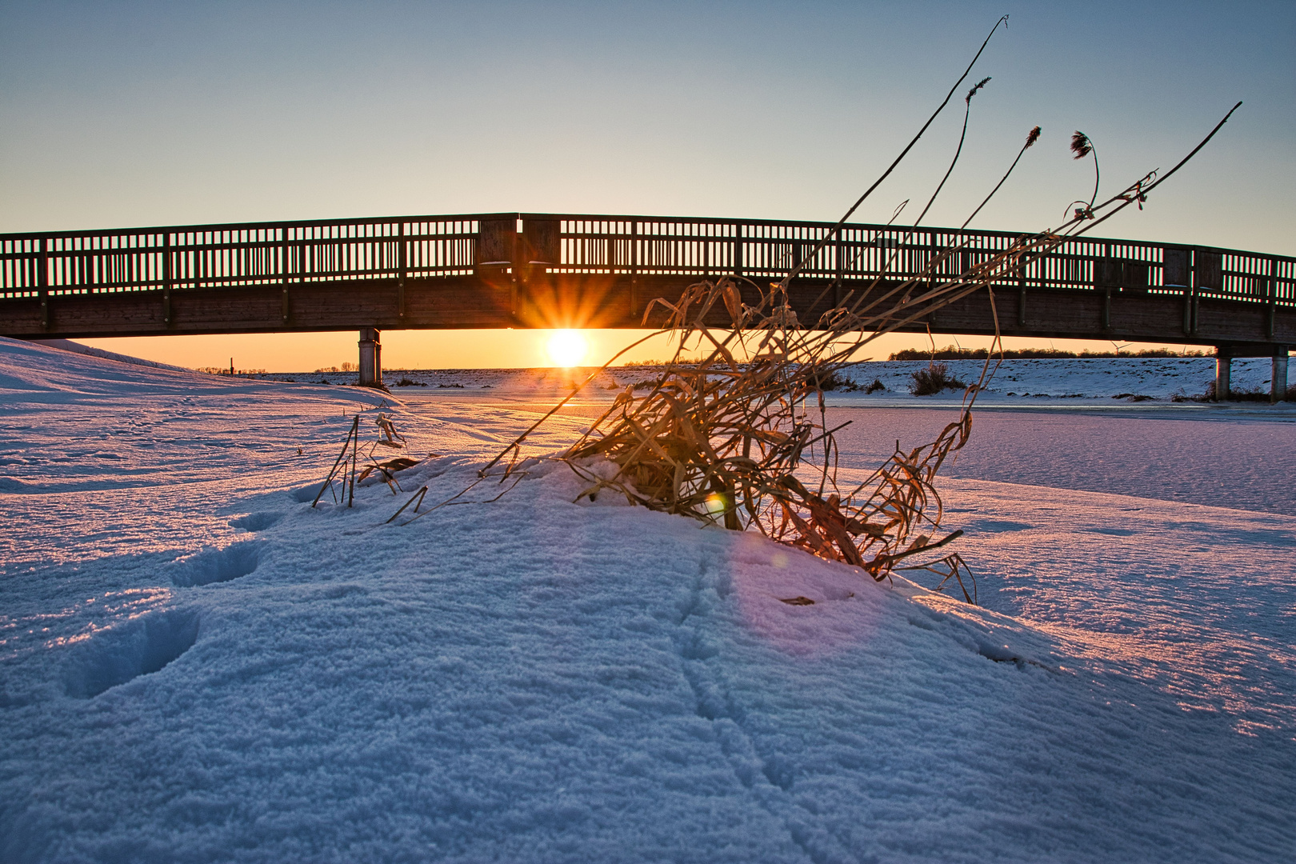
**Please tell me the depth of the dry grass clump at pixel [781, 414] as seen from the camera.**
~126.3 cm

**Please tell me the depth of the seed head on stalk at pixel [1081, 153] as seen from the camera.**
~112.1 cm

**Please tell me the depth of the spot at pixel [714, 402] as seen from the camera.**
~127.7 cm

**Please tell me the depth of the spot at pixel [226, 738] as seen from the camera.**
~66.8 cm

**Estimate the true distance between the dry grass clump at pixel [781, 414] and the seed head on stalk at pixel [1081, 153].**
~52.9 cm

